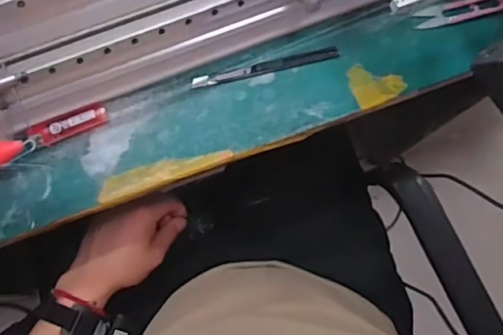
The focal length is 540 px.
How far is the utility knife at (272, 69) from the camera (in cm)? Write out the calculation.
Edge pixels: (190, 85), (338, 51)
True span across the view ~ 15.1 cm
Span in the image = sqrt((338 - 190)**2 + (85 - 51)**2) = 152 px
Depth = focal length * true span / span in the image = 540 * 15.1 / 152 = 53.6 cm
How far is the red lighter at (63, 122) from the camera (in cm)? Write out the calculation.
Edge pixels: (29, 137), (105, 108)
True span across the view ~ 7.8 cm
Span in the image = sqrt((105 - 29)**2 + (137 - 108)**2) = 81 px
Depth = focal length * true span / span in the image = 540 * 7.8 / 81 = 52.0 cm
